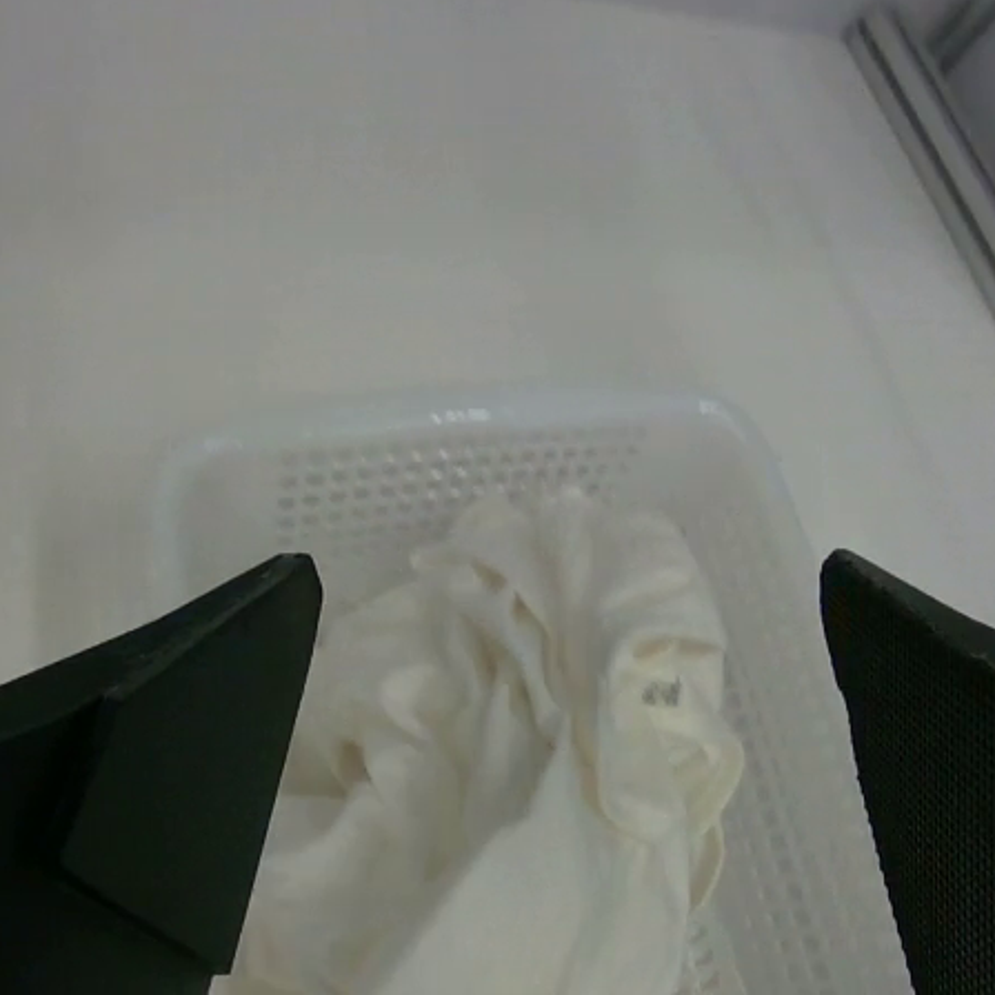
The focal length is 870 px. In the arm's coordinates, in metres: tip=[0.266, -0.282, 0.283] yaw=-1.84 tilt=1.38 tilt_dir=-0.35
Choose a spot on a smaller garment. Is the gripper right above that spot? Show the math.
Smaller garment: at (511, 774)
Spot straight below the gripper: (386, 739)
Gap right in the picture ≈ 0.035 m
Gap up in the picture ≈ -0.012 m
Picture right, in the arm's axes = (cos(yaw), sin(yaw)) = (cos(-1.84), sin(-1.84)) = (-0.266, -0.964)
Picture up, in the arm's axes = (-sin(yaw), cos(yaw)) = (0.964, -0.266)
Move = gap right × picture right + gap up × picture up = 0.035 × (-0.266, -0.964) + (-0.012) × (0.964, -0.266) = (-0.021, -0.031) m
New position = tip + move = (0.266, -0.282) + (-0.021, -0.031) = (0.245, -0.313) m
Distance to move = √((-0.021)² + (-0.031)²) = 0.037 m
Lined up (within 0.02 m)? 0.037 ≥ 0.02, so no
